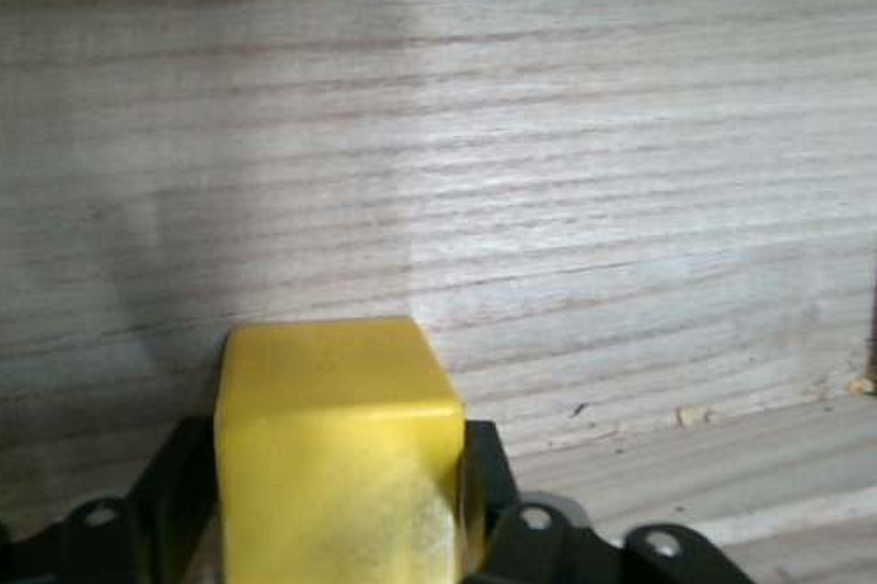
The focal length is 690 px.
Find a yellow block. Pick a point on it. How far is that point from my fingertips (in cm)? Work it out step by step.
Where the fingertips would meet: at (342, 456), depth ≈ 16.4 cm
Yellow block: at (337, 417), depth ≈ 13.5 cm
Ahead = object depth − fingertip depth = 13.5 − 16.4 = -2.9 cm
Right of the fingertips ≈ 0.1 cm
Down from the fingertips ≈ -1.8 cm
Distance = √(ahead² + right² + down²) = √((-2.9)² + 0.1² + (-1.8)²) = 3.4 cm
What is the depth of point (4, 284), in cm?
15.9
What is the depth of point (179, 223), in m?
0.164
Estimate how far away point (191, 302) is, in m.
0.168
